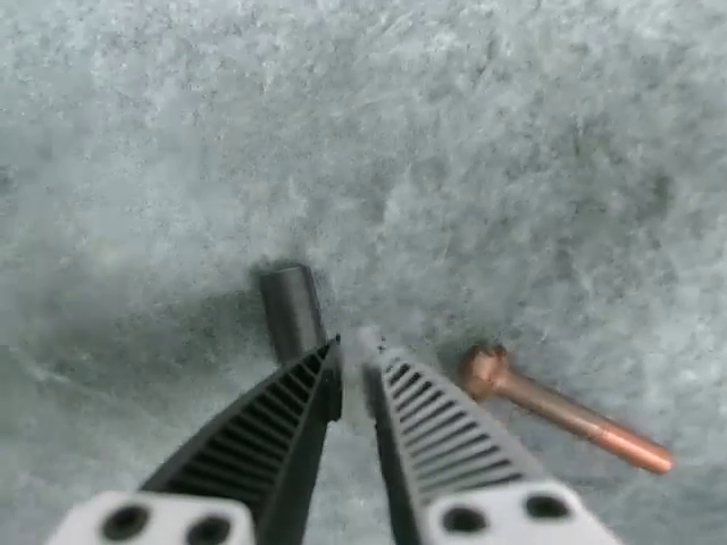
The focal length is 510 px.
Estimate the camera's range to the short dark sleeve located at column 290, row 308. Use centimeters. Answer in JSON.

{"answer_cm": 16.9}

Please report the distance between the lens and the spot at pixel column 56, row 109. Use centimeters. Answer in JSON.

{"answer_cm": 19.3}

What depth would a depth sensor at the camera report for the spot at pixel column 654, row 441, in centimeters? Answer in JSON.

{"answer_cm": 17.3}

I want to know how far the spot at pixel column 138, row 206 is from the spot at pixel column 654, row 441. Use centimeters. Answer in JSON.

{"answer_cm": 19.8}

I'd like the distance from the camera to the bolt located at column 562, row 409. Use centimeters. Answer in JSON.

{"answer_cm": 17.0}

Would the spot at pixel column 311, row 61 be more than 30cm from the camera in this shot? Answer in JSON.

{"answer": false}

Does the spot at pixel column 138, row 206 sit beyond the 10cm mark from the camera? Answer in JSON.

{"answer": true}

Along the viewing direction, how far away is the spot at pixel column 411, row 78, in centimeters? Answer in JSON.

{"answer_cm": 18.6}

